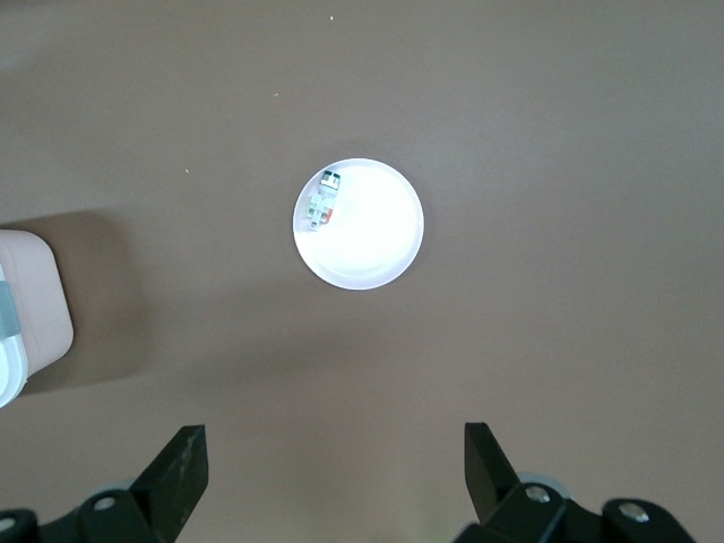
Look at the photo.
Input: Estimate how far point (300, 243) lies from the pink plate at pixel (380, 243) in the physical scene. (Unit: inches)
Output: about 4.5 inches
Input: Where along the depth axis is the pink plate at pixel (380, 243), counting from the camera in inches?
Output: about 24.9 inches
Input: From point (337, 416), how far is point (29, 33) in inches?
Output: about 27.5 inches
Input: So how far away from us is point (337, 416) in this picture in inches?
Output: about 26.5 inches
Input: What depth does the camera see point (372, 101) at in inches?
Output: about 24.0 inches
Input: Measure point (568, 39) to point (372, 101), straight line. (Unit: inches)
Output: about 11.1 inches
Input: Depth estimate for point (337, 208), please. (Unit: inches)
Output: about 24.7 inches
